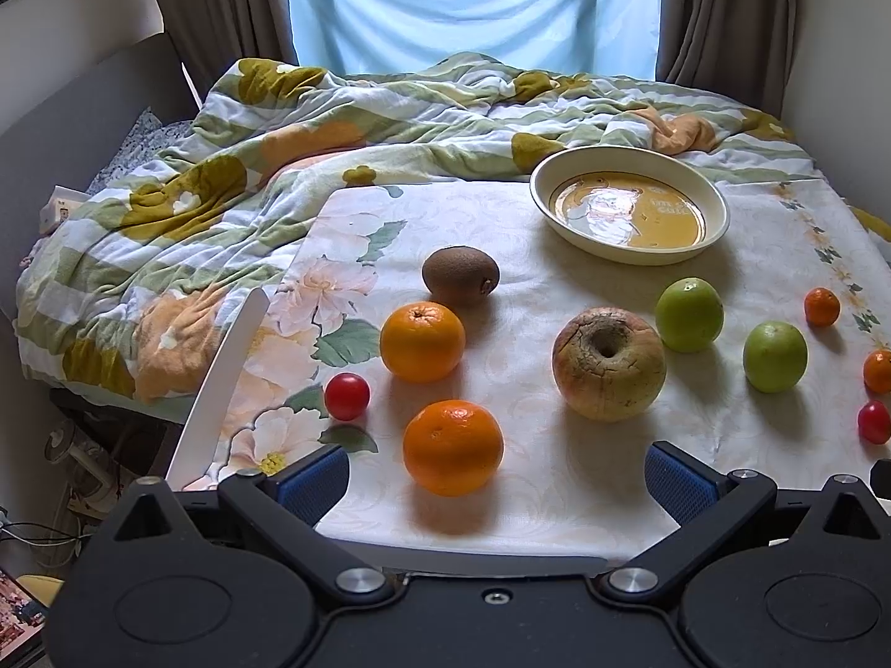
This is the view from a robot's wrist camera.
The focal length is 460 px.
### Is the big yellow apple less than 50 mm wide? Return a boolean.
False

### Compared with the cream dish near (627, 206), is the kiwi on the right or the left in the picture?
Left.

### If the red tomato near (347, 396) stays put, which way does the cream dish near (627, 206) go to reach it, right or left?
Left.

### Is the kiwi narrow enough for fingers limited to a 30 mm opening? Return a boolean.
False

